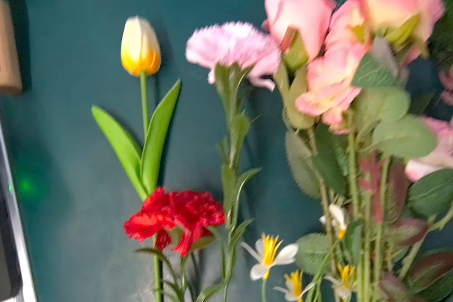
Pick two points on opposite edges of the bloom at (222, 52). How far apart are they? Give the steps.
Real size ≈ 7.2 cm
Opposite edges: (186, 49), (280, 58)
Size in the image = √((280 − 186)² + (58 − 49)²) = 94 px
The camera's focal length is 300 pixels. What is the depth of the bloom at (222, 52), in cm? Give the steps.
Distance from the camera = focal length × real size ÷ size in the image = 300 × 7.2 ÷ 94 = 23.0 cm
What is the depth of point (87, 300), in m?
0.265
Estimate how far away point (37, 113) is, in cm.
29.2
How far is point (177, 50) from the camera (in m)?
0.286
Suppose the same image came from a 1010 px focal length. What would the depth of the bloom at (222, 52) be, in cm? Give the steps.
Distance from the camera = focal length × real size ÷ size in the image = 1010 × 7.2 ÷ 94 = 77.4 cm
